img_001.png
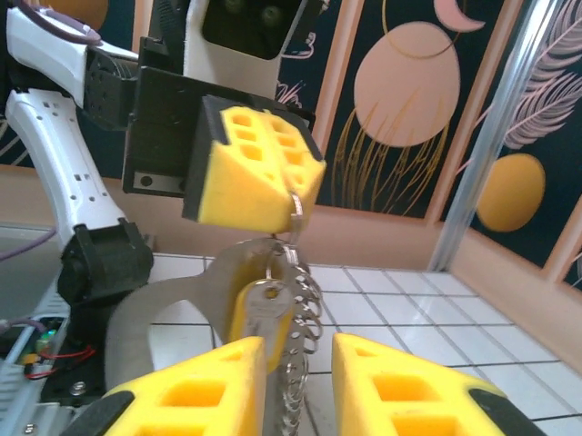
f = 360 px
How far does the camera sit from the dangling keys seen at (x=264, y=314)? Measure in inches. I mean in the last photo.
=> 5.1
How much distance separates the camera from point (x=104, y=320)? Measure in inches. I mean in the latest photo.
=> 15.8
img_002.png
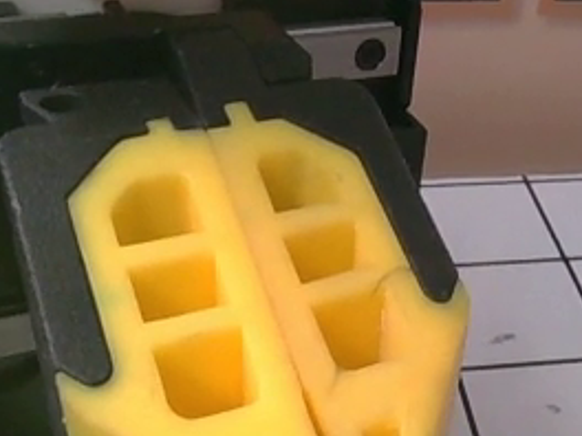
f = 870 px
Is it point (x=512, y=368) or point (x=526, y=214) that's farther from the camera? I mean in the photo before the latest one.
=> point (x=526, y=214)
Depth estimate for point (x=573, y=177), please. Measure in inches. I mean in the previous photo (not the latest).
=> 27.0
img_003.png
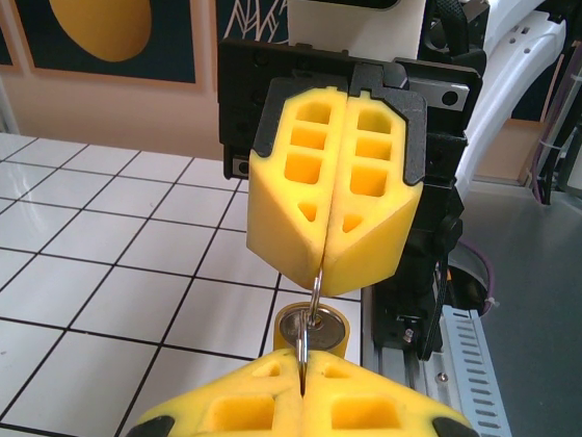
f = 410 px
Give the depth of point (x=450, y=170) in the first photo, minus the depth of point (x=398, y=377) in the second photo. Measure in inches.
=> 30.5
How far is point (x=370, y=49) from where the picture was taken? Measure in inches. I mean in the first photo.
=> 28.1
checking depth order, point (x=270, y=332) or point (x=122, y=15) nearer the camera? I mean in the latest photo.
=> point (x=270, y=332)
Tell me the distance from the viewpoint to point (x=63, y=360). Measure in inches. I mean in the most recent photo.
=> 15.2
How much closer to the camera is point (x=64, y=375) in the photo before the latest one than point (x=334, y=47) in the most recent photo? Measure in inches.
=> 2.5
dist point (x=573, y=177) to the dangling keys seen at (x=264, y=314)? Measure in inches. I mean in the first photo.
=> 31.3
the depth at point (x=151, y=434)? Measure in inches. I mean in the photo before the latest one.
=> 3.6
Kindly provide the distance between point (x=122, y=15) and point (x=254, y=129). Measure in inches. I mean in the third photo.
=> 25.7
